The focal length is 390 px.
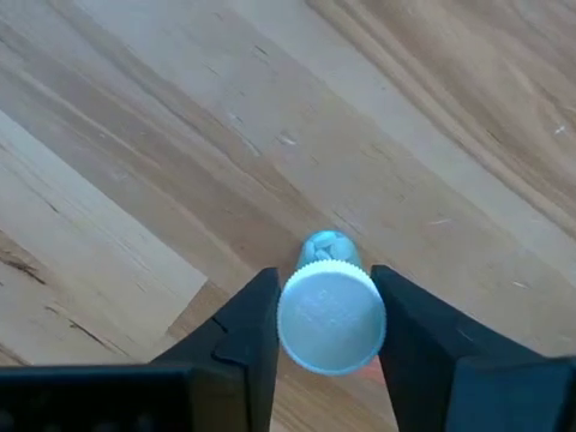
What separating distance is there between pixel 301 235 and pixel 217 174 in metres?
0.04

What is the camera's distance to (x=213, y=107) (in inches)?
5.88

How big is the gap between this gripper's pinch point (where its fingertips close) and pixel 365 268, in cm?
4.6

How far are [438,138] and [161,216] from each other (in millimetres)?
112

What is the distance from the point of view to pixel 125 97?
15.3cm

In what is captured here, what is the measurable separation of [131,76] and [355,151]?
0.09m

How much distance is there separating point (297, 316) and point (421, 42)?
0.11 meters

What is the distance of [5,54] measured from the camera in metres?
0.16

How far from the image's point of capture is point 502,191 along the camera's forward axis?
14.0 centimetres

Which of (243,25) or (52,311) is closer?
(243,25)

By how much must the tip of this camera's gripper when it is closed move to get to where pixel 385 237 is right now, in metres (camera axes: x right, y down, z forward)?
(0.026, -0.010, 0.040)

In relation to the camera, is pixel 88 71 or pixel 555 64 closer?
pixel 555 64

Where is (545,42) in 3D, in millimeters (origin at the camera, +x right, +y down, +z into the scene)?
(88, -59, 131)

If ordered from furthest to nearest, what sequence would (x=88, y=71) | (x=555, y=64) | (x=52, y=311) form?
(x=52, y=311), (x=88, y=71), (x=555, y=64)

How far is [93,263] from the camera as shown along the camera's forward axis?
167mm

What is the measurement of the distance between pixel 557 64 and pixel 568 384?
0.432ft

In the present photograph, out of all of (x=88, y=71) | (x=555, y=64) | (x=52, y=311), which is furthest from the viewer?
(x=52, y=311)

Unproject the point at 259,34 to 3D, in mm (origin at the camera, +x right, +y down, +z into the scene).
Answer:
(-10, -67, 143)

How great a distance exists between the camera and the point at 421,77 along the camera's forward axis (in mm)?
138

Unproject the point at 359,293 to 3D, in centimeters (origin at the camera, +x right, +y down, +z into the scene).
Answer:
(1.6, 1.8, 9.0)

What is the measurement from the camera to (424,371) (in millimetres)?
70

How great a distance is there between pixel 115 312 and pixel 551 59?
19.5 cm

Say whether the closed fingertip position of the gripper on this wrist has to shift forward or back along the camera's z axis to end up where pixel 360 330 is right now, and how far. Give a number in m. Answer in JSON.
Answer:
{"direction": "back", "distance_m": 0.019}

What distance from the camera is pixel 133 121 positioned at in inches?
6.08

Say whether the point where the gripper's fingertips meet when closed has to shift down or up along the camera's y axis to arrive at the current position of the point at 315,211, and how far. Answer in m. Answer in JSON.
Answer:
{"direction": "up", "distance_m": 0.020}

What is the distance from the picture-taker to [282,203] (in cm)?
15.2

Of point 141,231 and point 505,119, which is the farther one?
point 141,231
